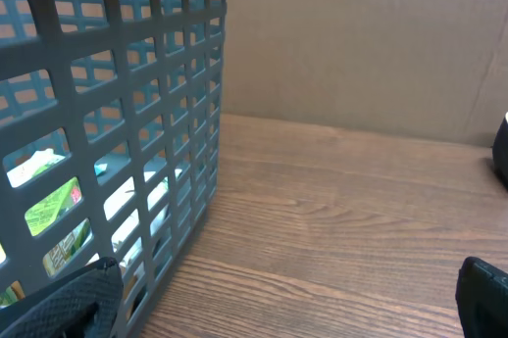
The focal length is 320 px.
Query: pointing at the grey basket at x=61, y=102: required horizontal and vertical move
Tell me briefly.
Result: Move 84 millimeters to the left and 40 millimeters up.
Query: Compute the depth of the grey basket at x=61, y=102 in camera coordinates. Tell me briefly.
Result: I'd say 120 millimeters.
